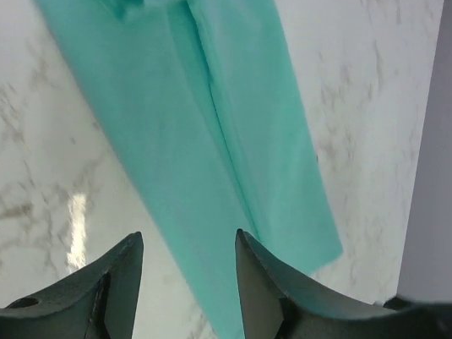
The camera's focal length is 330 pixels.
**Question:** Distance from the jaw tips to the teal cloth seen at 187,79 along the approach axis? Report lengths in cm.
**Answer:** 20.3 centimeters

